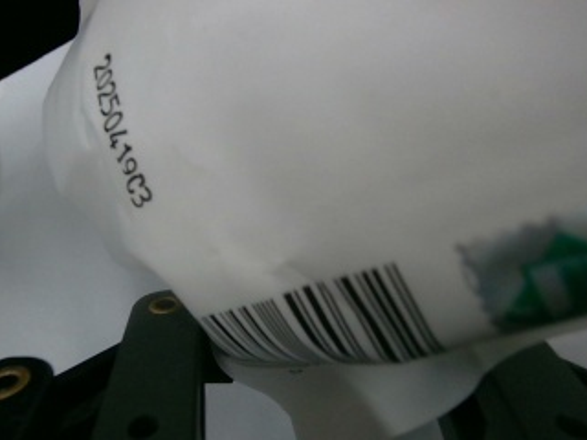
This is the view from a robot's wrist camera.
range to the point at (21, 354) (cm)	14.1
the point at (85, 288) z distance from camera (cm)	15.2
the point at (77, 252) depth estimate (cm)	16.5
measured depth of the point at (512, 138) (cm)	4.3
